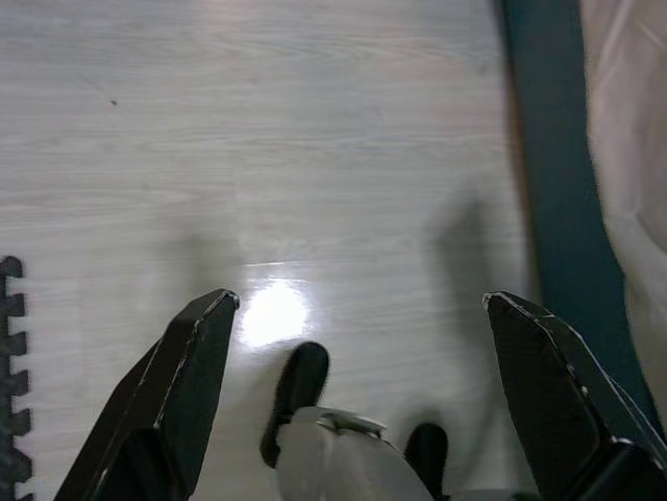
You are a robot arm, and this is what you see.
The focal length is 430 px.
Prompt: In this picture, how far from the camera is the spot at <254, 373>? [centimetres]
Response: Maybe 61.5 centimetres.

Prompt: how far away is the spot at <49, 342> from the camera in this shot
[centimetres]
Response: I'd say 55.5 centimetres.

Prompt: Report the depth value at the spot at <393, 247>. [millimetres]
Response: Looks like 676 millimetres.

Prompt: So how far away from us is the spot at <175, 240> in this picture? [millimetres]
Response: 608 millimetres.

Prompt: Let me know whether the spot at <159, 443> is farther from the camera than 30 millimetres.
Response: yes

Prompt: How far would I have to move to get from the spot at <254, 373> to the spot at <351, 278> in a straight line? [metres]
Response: Around 0.201 metres, point to point.

